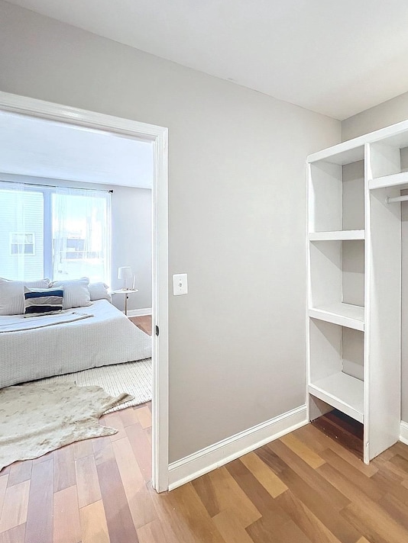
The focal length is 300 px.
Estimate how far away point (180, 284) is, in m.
1.780
